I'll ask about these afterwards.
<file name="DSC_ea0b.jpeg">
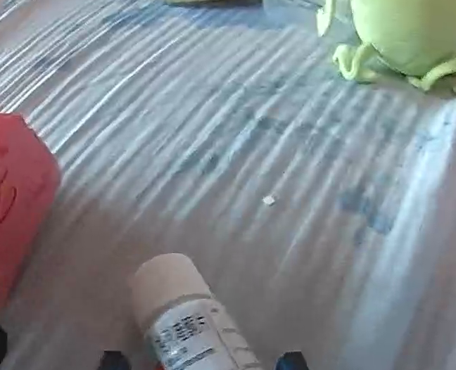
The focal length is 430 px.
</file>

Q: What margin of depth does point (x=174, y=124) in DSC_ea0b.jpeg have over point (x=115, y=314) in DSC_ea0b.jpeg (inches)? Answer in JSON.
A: {"estimate_in": 2.3}
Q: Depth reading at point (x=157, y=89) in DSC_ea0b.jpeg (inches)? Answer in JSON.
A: {"estimate_in": 8.5}
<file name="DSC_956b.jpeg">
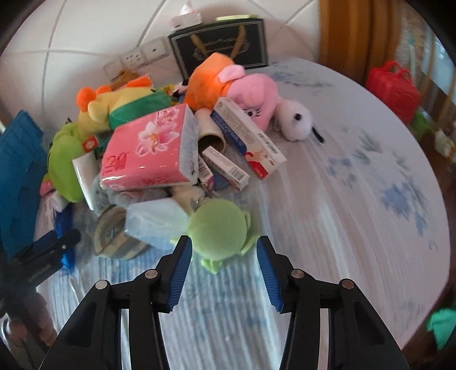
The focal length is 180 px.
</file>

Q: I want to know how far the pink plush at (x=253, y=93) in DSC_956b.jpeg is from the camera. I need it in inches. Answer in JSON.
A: {"estimate_in": 8.6}
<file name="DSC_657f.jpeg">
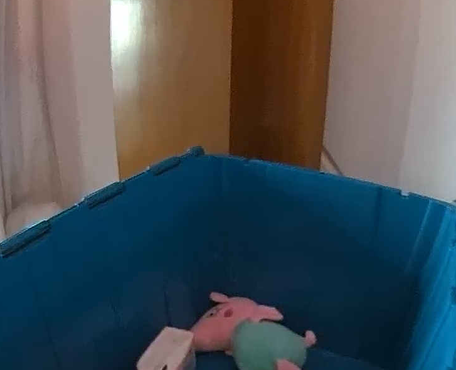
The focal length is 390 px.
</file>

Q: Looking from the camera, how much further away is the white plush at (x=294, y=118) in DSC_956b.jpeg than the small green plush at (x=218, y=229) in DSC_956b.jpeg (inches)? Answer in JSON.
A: {"estimate_in": 2.6}
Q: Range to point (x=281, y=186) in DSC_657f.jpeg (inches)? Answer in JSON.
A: {"estimate_in": 21.9}
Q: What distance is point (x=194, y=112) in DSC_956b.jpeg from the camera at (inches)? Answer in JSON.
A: {"estimate_in": 11.7}
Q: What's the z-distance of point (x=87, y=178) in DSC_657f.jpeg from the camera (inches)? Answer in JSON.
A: {"estimate_in": 48.2}
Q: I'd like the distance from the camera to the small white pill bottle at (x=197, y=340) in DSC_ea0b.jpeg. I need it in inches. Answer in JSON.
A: {"estimate_in": 4.1}
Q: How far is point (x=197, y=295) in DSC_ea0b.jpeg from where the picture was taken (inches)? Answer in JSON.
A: {"estimate_in": 4.5}
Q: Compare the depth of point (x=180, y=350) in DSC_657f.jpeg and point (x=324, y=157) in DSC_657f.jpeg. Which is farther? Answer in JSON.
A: {"estimate": "point (x=324, y=157) in DSC_657f.jpeg"}
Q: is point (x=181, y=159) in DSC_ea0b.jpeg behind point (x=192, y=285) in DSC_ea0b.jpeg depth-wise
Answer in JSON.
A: {"estimate": true}
